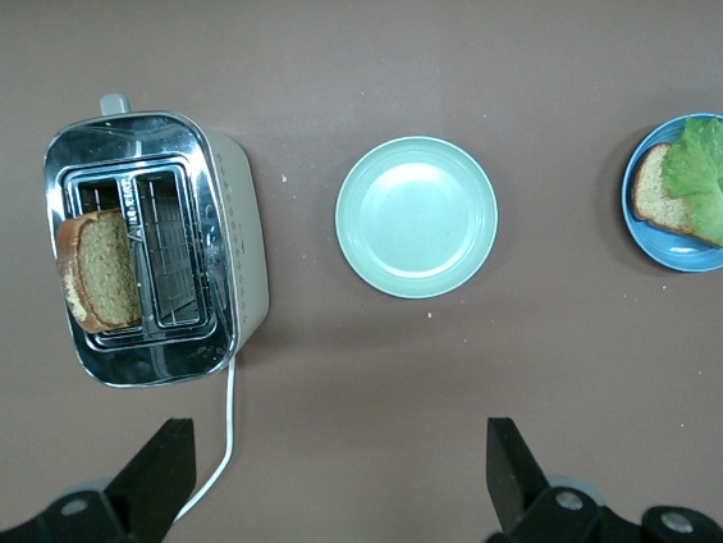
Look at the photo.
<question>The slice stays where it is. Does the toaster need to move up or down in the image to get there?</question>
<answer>Down.</answer>
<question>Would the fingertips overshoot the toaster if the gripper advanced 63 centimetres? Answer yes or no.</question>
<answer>Yes.</answer>
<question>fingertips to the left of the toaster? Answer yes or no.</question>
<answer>No.</answer>
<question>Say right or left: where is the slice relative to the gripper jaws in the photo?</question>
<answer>Left.</answer>
